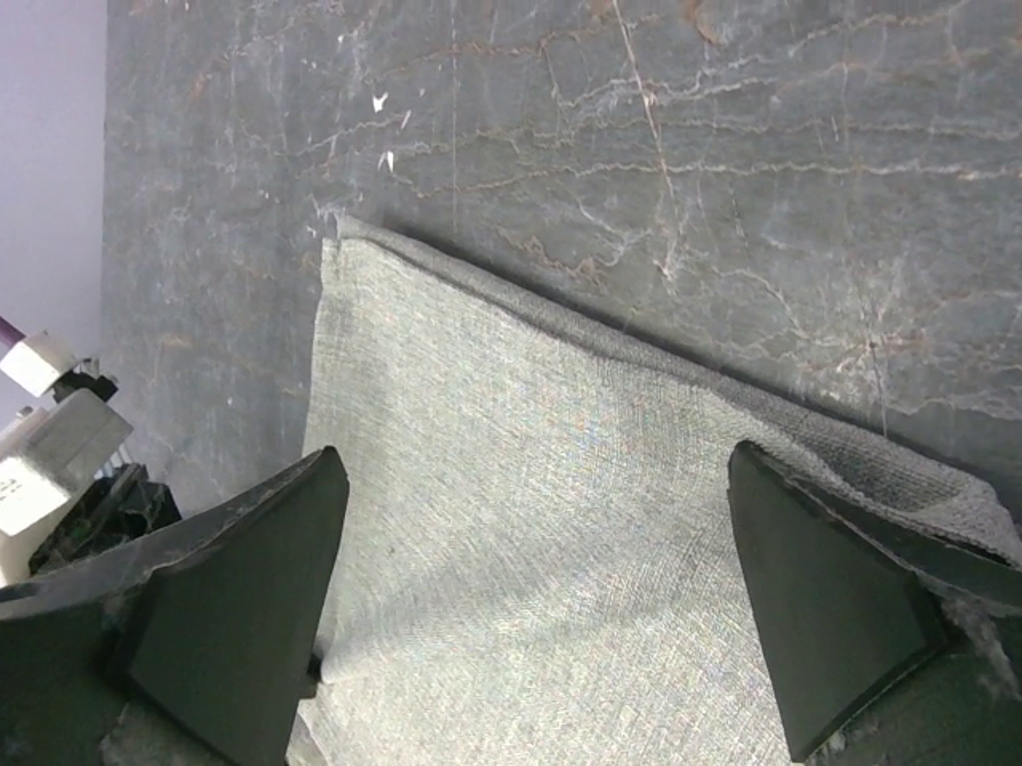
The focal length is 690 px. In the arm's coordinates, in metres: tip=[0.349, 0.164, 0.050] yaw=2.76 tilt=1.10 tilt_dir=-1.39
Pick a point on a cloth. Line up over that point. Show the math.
Cloth: at (538, 637)
Spot straight below the gripper: (652, 446)
Offset right in the image ≈ -0.045 m
Offset up in the image ≈ -0.064 m
Image right, in the arm's axes = (cos(yaw), sin(yaw)) = (cos(2.76), sin(2.76)) = (-0.928, 0.372)
Image up, in the arm's axes = (-sin(yaw), cos(yaw)) = (-0.372, -0.928)
Move = offset right × image right + offset up × image up = -0.045 × (-0.928, 0.372) + (-0.064) × (-0.372, -0.928) = (0.066, 0.043) m
Goal = tip + move = (0.349, 0.164) + (0.066, 0.043) = (0.415, 0.207) m
Distance to move = √(0.066² + 0.043²) = 0.079 m
Lined up already (within 0.02 m)? 0.079 ≥ 0.02, so no
